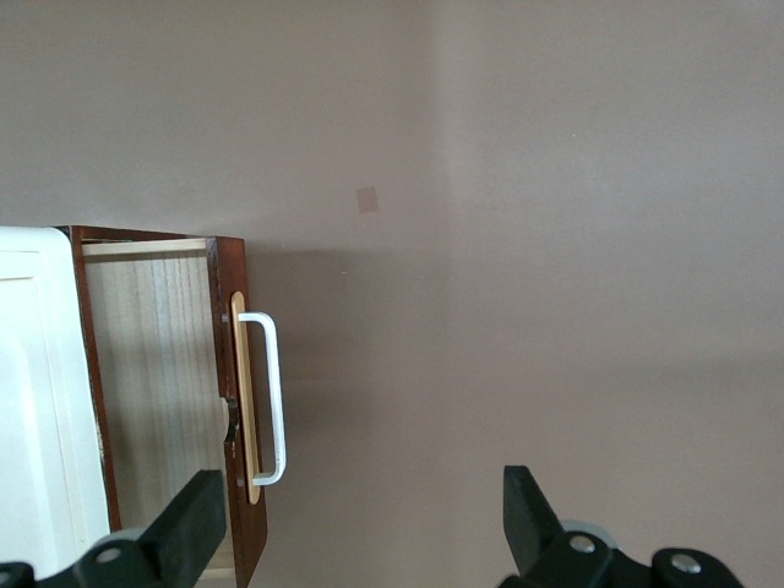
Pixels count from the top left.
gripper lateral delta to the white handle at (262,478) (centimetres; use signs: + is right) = -11
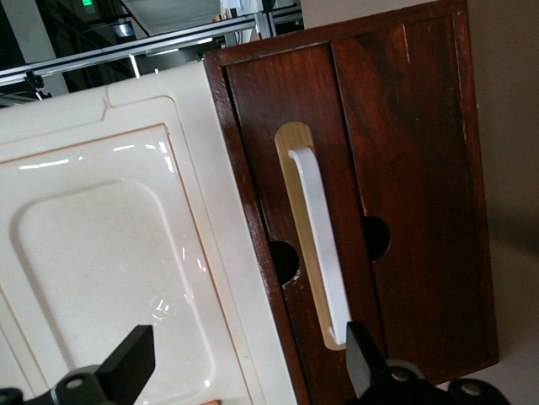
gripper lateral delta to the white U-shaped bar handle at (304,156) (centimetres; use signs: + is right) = +4
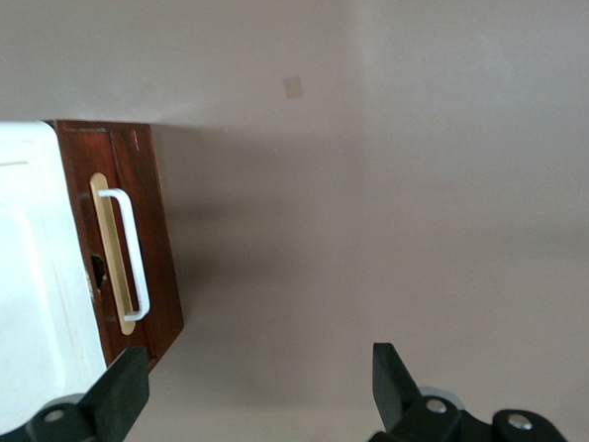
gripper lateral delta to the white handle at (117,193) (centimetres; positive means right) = -19
